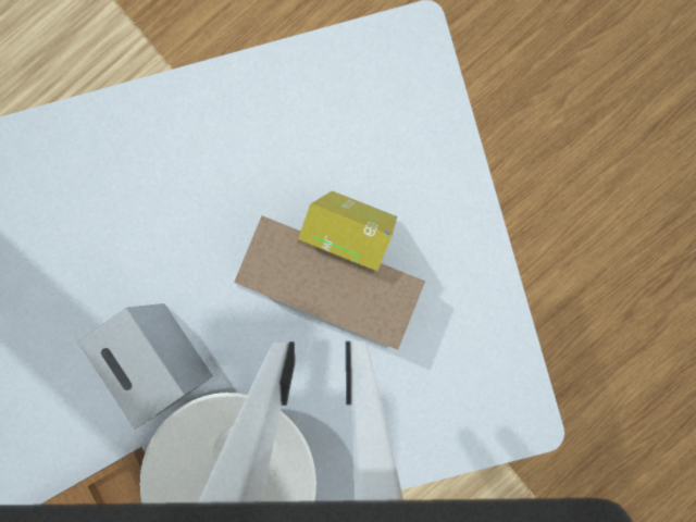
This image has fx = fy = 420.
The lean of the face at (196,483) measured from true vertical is 37°.
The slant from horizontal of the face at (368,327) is 0°.
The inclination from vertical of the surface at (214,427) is 37°.
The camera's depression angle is 87°.
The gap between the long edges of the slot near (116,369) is 7 mm.
